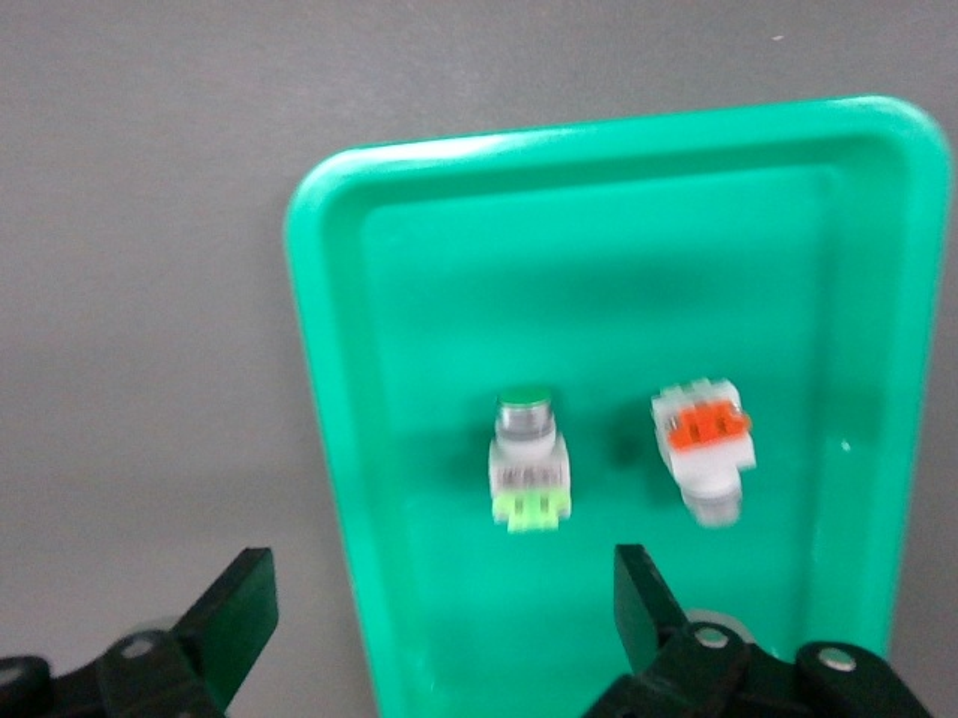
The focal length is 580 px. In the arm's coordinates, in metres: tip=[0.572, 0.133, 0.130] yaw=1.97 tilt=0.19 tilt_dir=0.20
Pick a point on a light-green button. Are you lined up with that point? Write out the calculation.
Light-green button: at (527, 467)
Spot straight below the gripper: (472, 421)
Offset right in the picture ≈ 0.026 m
Offset up in the picture ≈ -0.012 m
Picture right, in the arm's axes = (cos(yaw), sin(yaw)) = (cos(1.97), sin(1.97)) = (-0.389, 0.921)
Picture up, in the arm's axes = (-sin(yaw), cos(yaw)) = (-0.921, -0.389)
Move = offset right × picture right + offset up × picture up = 0.026 × (-0.389, 0.921) + (-0.012) × (-0.921, -0.389) = (0.001, 0.029) m
Target = tip + move = (0.572, 0.133) + (0.001, 0.029) = (0.573, 0.162) m
Distance to move = √(0.001² + 0.029²) = 0.029 m
Lined up (within 0.02 m)? 0.029 ≥ 0.02, so no
